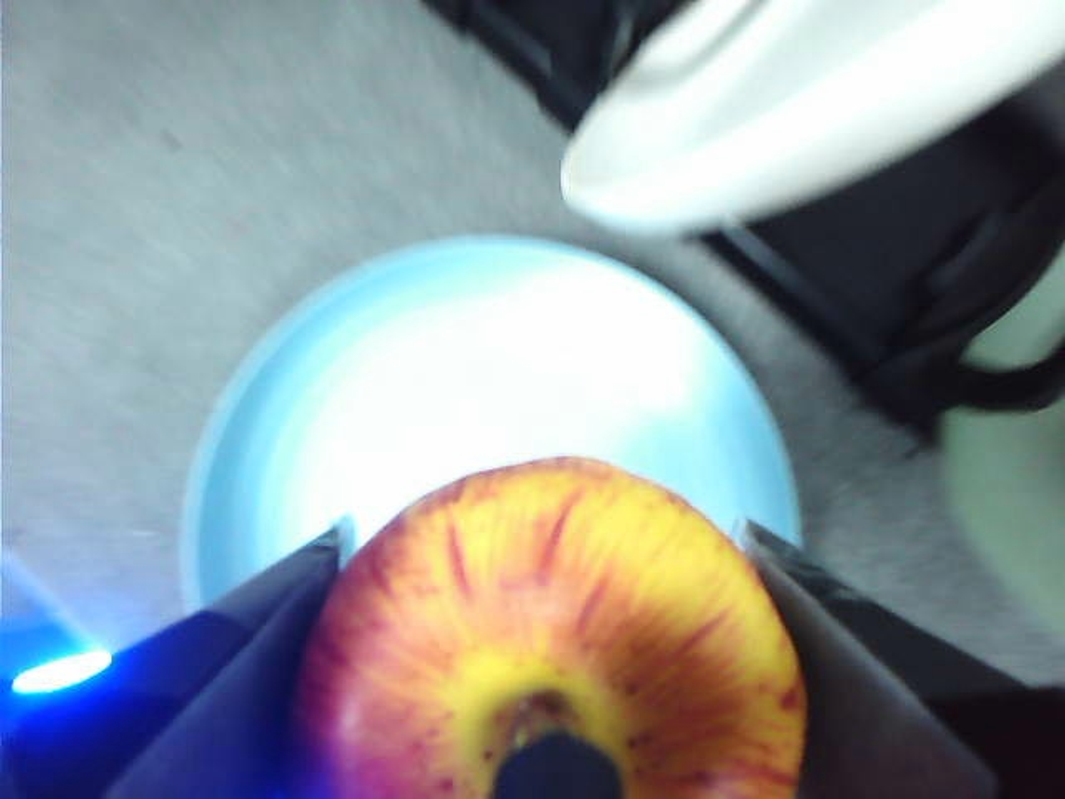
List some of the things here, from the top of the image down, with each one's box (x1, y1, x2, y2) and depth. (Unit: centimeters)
light blue plate: [183, 238, 800, 608], 27.0 cm
pale green cup: [942, 250, 1065, 638], 26.5 cm

